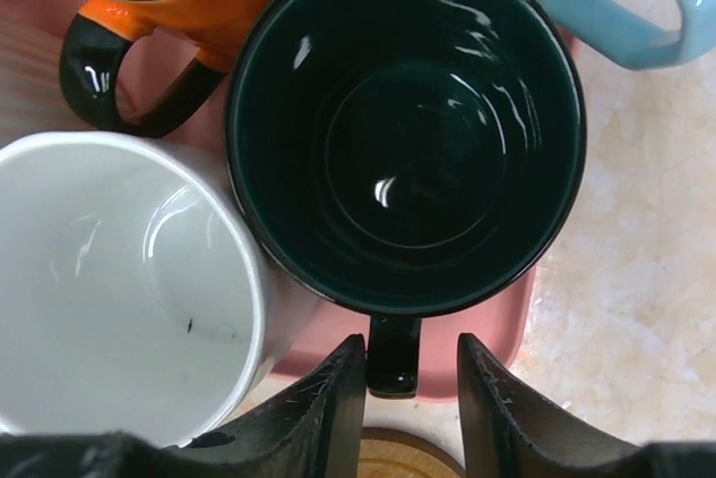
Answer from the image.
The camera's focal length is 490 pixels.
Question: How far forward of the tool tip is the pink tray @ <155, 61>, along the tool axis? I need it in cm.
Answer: 11.2 cm

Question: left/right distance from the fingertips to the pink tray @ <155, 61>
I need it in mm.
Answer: left by 105 mm

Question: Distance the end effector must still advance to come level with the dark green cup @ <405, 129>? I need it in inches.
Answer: 2.2 in

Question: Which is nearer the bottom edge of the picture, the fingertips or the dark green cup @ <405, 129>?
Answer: the fingertips

